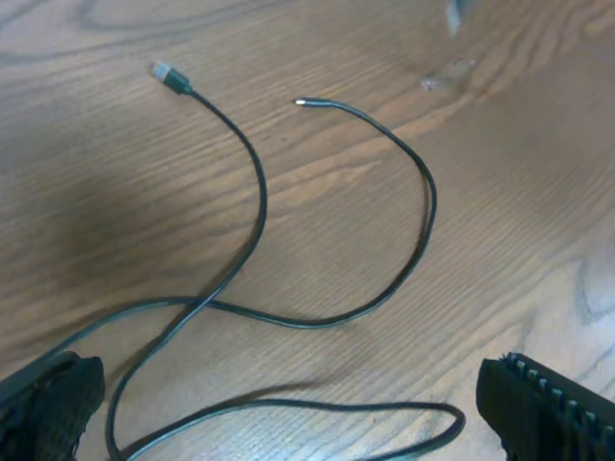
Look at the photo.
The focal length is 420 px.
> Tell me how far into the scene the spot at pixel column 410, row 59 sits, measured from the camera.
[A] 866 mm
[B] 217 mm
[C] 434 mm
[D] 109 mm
[C] 434 mm
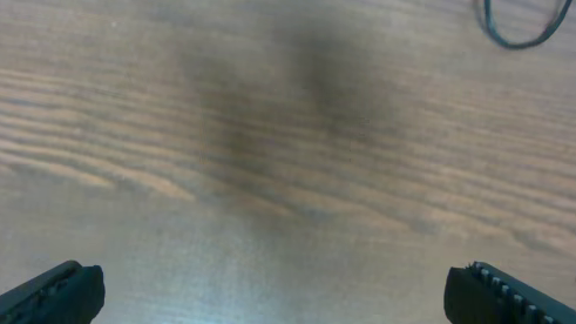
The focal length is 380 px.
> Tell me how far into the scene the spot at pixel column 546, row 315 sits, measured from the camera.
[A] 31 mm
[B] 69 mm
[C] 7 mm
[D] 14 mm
[B] 69 mm
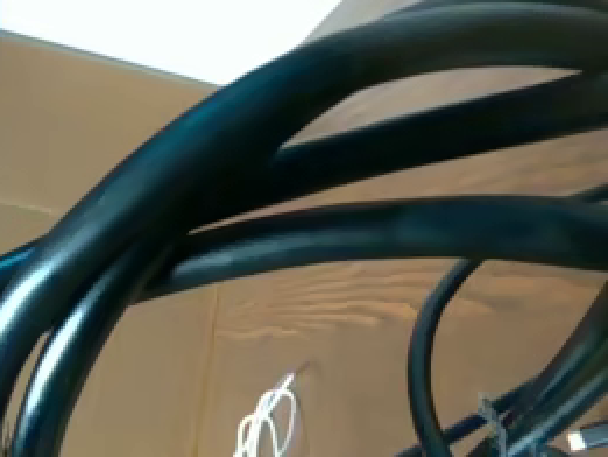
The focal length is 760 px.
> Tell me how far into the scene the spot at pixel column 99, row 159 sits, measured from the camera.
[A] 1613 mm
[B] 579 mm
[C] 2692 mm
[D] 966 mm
[D] 966 mm
